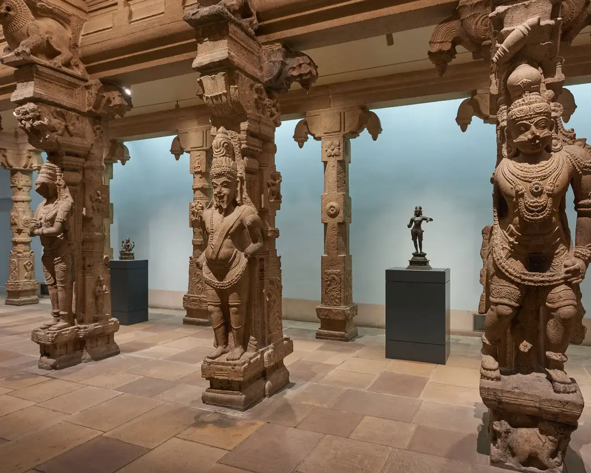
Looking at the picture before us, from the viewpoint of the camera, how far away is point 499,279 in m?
2.85

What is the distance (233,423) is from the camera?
3588 mm

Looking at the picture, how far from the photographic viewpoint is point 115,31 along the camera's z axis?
5004mm

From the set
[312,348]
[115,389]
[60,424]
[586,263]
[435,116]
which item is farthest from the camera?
[435,116]

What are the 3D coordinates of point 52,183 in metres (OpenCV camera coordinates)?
(-2.89, -0.63, 5.10)

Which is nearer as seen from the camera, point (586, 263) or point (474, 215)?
point (586, 263)

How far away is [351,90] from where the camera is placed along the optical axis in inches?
259

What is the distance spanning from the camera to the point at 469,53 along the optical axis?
5.56 meters

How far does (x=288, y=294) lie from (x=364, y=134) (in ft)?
11.0

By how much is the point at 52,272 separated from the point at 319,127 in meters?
4.30

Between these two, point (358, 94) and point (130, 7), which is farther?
point (358, 94)

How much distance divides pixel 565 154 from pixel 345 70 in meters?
4.09

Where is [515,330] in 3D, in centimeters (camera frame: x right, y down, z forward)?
(152, 65, 296)

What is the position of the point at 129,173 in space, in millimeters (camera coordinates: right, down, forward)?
(-3981, -1512, 10273)

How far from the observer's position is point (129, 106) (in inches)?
220

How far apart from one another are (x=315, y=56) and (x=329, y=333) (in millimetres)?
4027

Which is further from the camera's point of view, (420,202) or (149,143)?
(149,143)

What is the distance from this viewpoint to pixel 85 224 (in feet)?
17.9

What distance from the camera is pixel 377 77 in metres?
6.38

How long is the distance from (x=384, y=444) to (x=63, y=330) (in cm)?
400

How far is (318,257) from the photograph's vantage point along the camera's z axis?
26.7 feet

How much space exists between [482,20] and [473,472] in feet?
10.8

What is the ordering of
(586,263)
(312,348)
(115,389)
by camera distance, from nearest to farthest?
(586,263) < (115,389) < (312,348)
